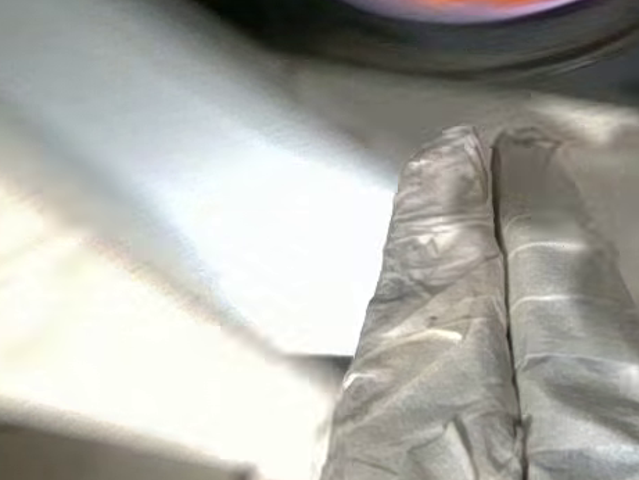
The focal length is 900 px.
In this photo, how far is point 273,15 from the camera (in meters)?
0.409

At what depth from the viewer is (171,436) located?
1.446ft

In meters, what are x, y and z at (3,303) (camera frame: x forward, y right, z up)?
(0.473, -0.159, -0.032)

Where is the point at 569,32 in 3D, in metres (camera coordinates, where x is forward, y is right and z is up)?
(0.374, 0.107, 0.088)

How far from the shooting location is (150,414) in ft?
1.461

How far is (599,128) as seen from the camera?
420mm

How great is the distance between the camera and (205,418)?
0.439 metres

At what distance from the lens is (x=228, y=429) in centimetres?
43.6

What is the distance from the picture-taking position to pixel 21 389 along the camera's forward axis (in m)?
0.462

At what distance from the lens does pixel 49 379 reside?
1.509ft

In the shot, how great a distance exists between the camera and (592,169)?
415mm

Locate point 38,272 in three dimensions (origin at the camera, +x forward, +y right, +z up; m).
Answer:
(0.471, -0.142, -0.016)
